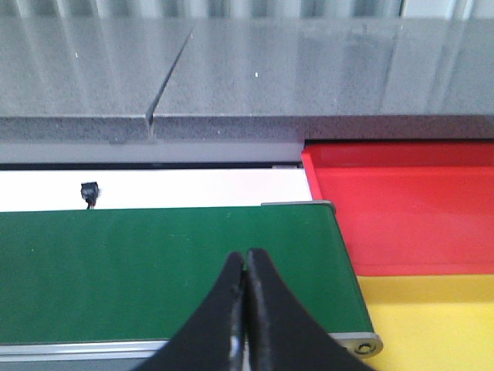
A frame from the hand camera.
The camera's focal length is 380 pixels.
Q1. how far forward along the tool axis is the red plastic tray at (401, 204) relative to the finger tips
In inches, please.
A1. 14.4

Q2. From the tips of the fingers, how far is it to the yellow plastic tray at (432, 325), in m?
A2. 0.320

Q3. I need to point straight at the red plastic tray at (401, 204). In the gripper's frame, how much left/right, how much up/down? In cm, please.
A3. right 20.3; down 14.2

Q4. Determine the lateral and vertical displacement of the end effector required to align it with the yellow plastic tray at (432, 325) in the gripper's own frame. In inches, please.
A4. right 6.8; down 7.4

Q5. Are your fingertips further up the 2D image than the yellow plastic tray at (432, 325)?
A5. yes

